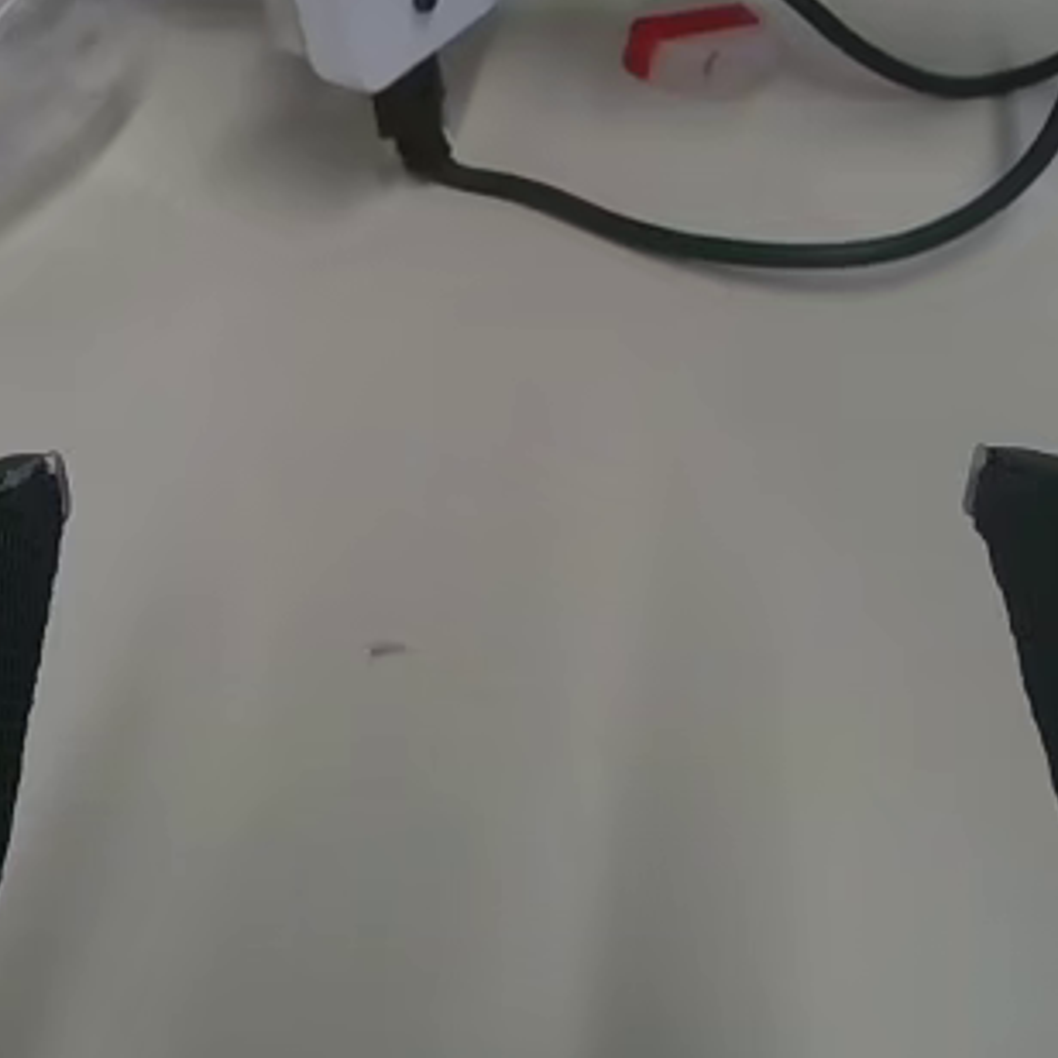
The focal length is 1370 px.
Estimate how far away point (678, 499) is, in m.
0.249
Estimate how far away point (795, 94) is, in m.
0.356
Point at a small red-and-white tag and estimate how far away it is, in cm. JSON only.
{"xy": [695, 42], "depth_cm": 34.8}
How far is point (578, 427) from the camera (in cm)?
26.3
